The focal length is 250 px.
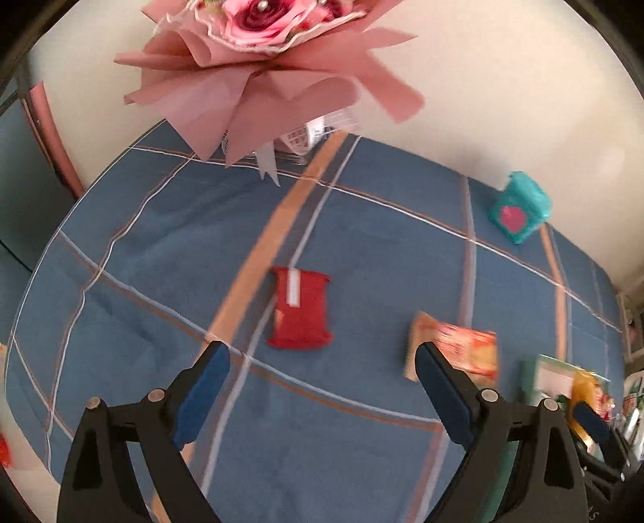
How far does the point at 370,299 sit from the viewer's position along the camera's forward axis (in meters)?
0.232

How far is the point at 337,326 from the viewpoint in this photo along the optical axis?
0.217 metres

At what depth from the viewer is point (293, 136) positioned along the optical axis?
0.205 m

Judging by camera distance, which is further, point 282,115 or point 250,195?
point 250,195

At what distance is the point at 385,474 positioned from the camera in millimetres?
156

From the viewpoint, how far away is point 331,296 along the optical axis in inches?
9.04

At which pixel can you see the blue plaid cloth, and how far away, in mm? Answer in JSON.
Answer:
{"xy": [161, 249], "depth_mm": 236}

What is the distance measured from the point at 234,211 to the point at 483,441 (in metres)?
0.291

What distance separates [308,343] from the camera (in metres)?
0.191

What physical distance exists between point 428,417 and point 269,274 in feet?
0.664

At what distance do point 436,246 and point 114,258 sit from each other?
39.1cm

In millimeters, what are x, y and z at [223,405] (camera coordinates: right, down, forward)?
(-81, 108, 175)

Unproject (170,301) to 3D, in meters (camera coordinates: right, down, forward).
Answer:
(-0.147, 0.025, 0.210)

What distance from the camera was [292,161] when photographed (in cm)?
31.9

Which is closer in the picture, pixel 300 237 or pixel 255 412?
pixel 255 412

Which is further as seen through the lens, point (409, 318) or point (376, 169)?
point (376, 169)

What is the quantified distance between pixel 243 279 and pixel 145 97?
196mm

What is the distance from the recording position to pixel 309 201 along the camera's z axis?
281 millimetres
